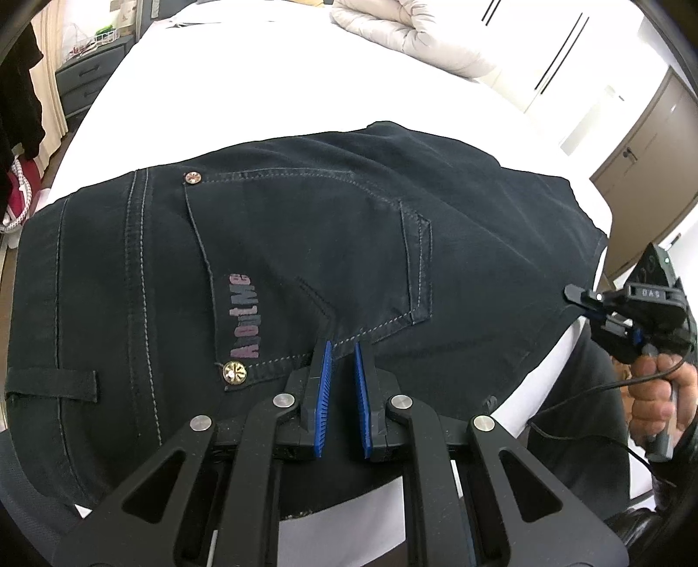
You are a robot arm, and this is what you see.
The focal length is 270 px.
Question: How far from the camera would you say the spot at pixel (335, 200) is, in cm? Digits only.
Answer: 16.0

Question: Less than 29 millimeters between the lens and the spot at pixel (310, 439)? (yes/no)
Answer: no

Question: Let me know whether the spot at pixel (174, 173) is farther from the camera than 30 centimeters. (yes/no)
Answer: no

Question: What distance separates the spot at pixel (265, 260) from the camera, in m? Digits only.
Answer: 0.133

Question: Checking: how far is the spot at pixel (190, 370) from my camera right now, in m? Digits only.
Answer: 0.103

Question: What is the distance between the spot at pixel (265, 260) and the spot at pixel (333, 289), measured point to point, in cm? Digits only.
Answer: 3.8

